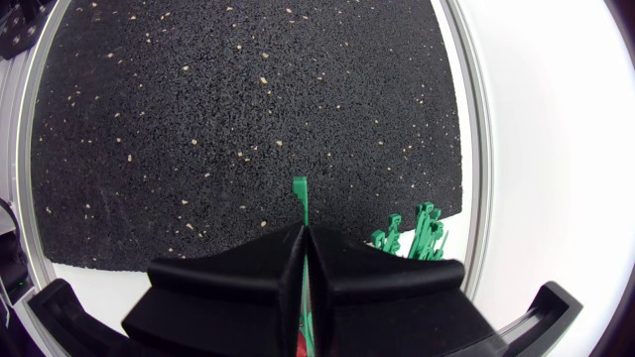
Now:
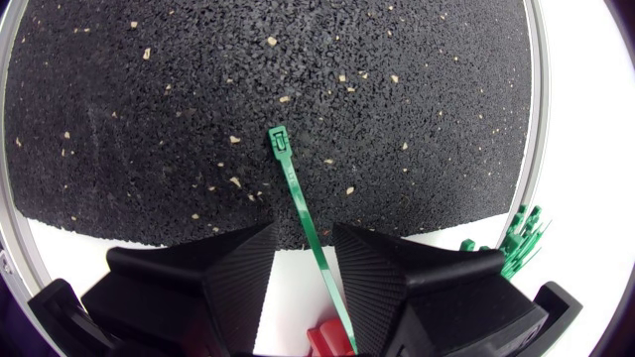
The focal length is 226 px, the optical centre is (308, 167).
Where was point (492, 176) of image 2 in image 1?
[418, 186]
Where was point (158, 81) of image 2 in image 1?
[138, 173]
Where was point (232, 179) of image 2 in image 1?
[187, 225]
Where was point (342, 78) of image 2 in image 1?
[240, 154]
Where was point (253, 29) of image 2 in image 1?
[183, 136]
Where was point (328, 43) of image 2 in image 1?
[227, 134]
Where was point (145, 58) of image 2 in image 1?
[129, 160]
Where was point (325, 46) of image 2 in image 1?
[226, 136]
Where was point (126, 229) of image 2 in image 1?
[130, 262]
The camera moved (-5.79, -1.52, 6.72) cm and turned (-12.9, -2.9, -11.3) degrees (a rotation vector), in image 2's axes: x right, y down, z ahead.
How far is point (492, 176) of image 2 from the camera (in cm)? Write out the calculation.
Match in image 1: (418, 186)
Lens distortion: too large to triangulate
Depth by eye ≈ 19.8 cm
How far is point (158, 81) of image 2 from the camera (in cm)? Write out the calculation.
Match in image 1: (138, 173)
Lens distortion: too large to triangulate
Depth by eye ≈ 8.0 cm
